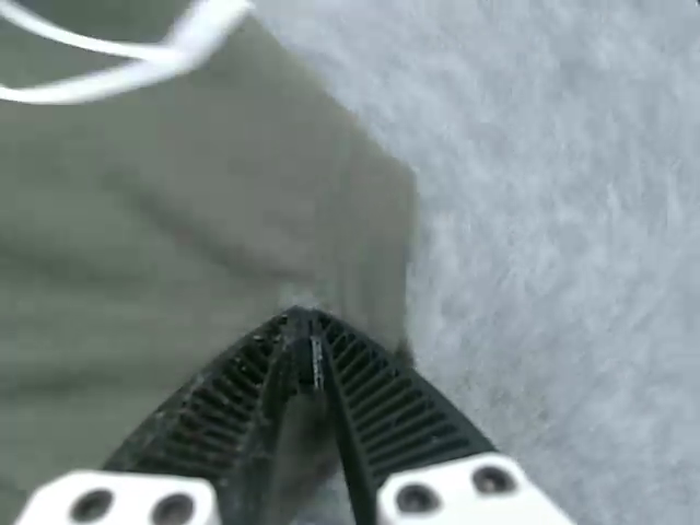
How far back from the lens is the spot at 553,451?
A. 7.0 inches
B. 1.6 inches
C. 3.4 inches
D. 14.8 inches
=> A
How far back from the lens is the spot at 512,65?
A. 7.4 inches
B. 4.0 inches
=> A
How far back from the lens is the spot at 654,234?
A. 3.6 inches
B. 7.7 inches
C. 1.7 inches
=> B
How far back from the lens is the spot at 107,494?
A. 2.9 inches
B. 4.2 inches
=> A
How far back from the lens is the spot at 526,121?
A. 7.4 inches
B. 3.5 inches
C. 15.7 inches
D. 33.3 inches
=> A
